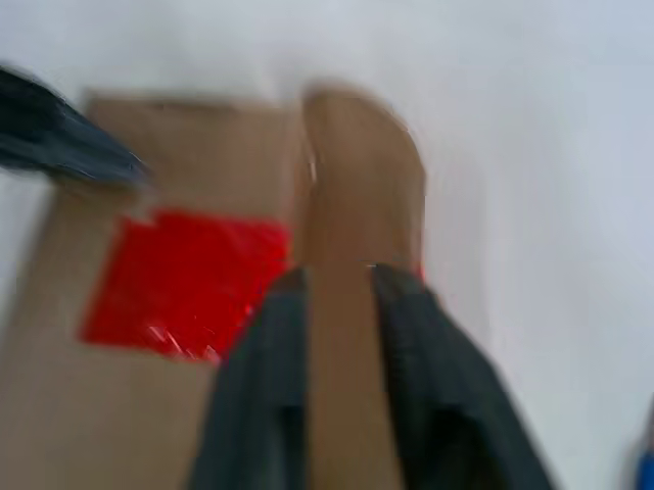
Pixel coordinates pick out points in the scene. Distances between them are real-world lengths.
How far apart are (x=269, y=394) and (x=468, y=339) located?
1.40 inches

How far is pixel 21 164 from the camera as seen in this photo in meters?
0.125

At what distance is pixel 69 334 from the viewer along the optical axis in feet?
0.398

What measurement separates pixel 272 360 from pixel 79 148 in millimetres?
115

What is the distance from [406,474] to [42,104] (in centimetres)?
14.9

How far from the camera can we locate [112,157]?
139 mm

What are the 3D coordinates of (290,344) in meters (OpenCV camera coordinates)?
(-0.005, 0.017, 0.066)

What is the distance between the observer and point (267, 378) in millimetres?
60

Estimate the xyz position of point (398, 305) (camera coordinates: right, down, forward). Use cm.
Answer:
(1.4, 1.1, 7.4)

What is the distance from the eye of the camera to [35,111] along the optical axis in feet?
0.423

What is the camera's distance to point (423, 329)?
69 mm

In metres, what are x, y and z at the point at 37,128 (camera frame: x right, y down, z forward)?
(-0.091, -0.037, 0.128)

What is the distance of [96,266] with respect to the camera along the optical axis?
0.131 m

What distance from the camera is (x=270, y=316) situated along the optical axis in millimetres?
71

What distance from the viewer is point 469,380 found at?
0.062 meters
